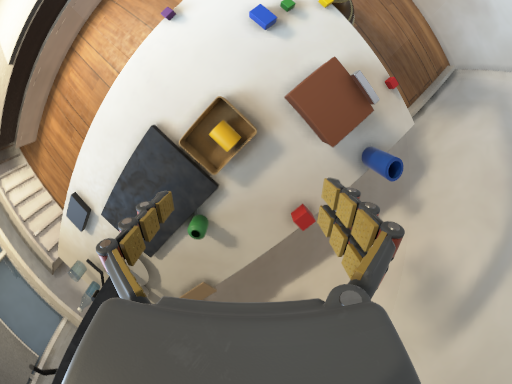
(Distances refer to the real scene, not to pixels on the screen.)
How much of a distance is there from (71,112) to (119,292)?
1961 mm

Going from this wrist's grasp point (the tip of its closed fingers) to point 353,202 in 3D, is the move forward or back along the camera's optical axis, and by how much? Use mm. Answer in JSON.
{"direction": "back", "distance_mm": 52}

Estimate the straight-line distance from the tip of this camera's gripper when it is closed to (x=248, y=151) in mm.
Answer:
370

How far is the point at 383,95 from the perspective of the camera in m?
0.445

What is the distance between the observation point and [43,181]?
129.5 centimetres

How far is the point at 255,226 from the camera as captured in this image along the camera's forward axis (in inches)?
24.30

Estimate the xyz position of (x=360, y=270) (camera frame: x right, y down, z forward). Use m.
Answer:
(0.039, 0.029, 0.062)

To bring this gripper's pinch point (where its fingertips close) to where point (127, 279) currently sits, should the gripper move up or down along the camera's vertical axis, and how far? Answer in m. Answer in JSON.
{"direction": "down", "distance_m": 0.031}

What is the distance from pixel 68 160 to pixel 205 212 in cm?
176.1

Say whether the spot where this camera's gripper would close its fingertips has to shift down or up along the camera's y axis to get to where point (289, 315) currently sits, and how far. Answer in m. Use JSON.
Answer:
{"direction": "down", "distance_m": 0.026}

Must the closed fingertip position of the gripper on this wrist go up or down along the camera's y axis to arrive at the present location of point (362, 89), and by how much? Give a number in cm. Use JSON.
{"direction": "up", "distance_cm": 22.5}

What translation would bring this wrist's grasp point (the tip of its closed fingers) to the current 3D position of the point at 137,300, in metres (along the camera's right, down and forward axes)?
(-0.041, 0.038, -0.106)

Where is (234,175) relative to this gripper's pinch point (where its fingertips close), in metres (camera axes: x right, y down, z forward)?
(-0.052, -0.054, 0.378)

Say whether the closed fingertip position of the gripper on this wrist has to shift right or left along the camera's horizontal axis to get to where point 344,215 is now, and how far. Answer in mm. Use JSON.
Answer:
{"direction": "right", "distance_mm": 69}

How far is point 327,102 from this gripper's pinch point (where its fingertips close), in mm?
323

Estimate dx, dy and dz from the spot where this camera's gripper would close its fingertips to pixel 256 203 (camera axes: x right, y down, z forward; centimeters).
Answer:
(1.0, 2.7, 41.5)

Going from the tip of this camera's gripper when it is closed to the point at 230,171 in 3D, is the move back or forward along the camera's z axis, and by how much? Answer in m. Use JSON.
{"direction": "forward", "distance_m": 0.373}

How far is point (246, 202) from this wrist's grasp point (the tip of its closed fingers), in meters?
0.414

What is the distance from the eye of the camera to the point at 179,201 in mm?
554

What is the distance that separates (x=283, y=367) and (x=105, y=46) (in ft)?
5.975
